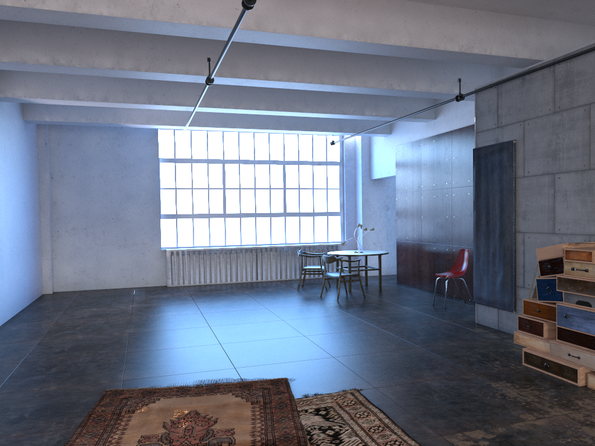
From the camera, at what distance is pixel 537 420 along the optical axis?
12.9 feet

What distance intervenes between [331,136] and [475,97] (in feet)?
21.2

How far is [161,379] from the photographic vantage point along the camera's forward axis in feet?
16.6

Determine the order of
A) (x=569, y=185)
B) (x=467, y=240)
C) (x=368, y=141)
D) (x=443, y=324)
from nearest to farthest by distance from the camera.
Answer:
1. (x=569, y=185)
2. (x=443, y=324)
3. (x=467, y=240)
4. (x=368, y=141)

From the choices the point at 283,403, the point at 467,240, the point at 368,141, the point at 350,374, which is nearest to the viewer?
the point at 283,403

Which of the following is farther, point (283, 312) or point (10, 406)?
point (283, 312)

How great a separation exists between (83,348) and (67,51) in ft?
12.0

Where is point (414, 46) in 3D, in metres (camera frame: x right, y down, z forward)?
(1.06, -2.12, 5.79)

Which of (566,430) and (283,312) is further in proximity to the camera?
(283,312)

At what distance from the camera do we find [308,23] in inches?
212

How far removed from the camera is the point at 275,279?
1275cm

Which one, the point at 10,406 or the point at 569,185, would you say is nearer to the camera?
the point at 10,406

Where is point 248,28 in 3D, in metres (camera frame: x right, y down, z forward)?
(-0.71, -2.08, 5.18)

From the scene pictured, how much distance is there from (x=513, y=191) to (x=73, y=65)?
5718 mm

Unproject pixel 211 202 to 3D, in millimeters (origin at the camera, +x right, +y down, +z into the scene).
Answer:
(-2614, -760, 12496)

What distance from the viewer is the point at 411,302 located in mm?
9211

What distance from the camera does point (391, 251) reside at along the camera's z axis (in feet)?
44.4

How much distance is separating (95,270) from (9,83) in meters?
4.89

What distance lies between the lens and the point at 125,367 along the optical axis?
18.0ft

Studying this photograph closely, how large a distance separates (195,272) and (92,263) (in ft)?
7.46

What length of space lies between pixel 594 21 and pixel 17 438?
7.52 m

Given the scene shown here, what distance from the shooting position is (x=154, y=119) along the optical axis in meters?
10.4

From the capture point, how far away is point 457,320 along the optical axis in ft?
24.9
